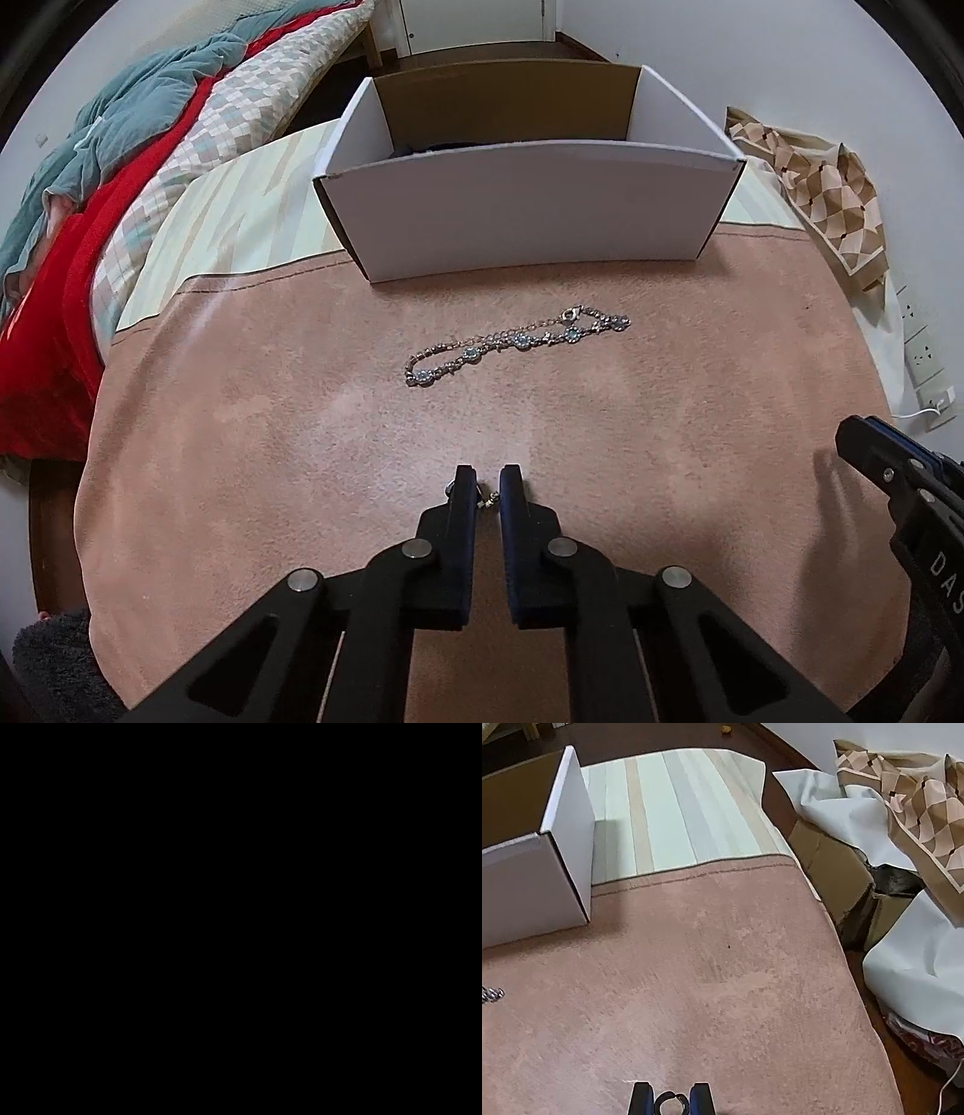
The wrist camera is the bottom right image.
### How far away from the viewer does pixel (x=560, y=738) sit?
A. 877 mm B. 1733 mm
B

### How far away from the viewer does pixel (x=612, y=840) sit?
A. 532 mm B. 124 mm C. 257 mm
C

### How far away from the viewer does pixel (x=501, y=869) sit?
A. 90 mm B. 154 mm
B

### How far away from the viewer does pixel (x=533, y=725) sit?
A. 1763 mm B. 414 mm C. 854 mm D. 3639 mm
A

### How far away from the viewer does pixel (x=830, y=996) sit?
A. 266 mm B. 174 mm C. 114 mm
B

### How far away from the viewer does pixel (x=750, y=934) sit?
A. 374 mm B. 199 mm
B

